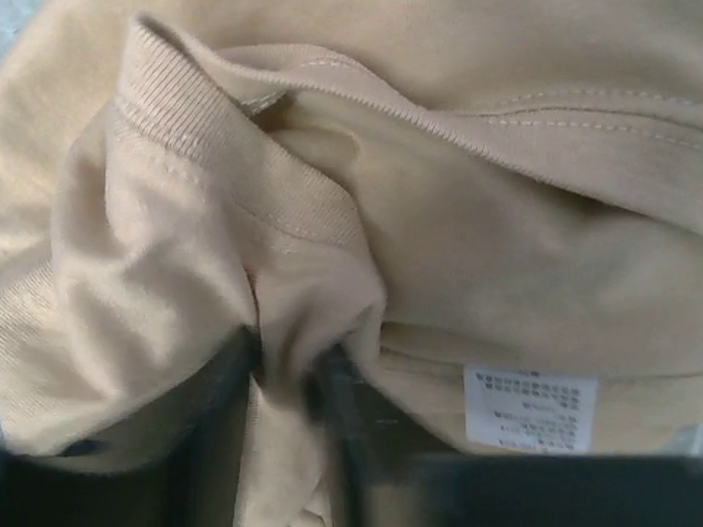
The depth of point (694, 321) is 12.8 centimeters.
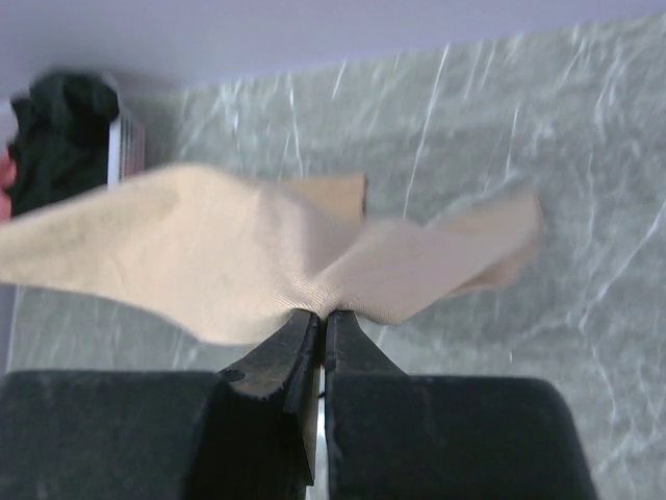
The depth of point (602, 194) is 48.7 centimeters.
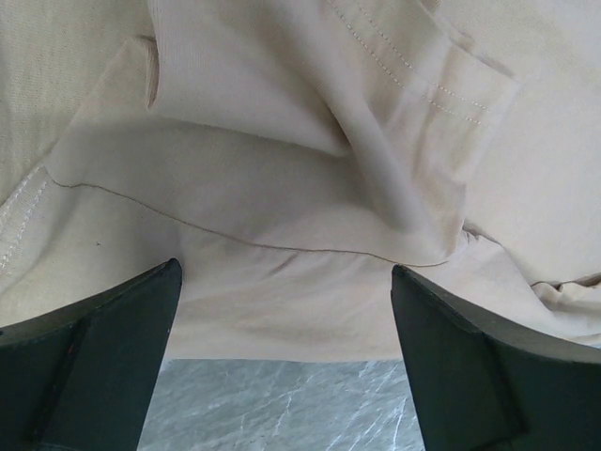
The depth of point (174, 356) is 19.1 centimeters.
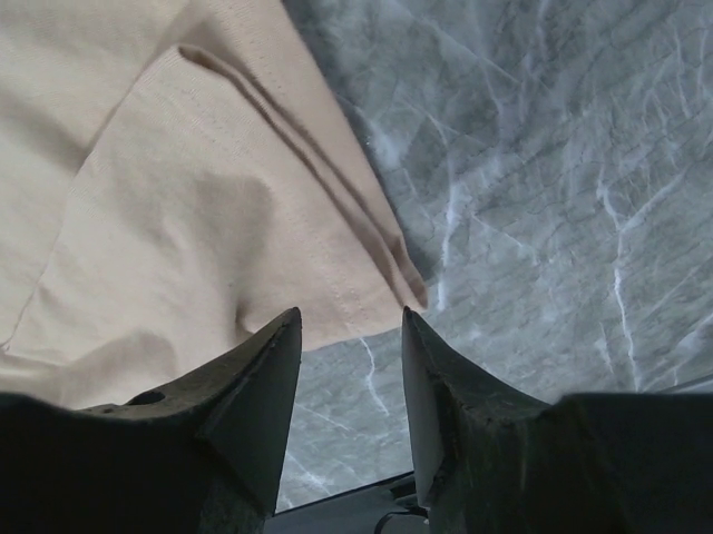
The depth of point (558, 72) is 13.5 centimeters.
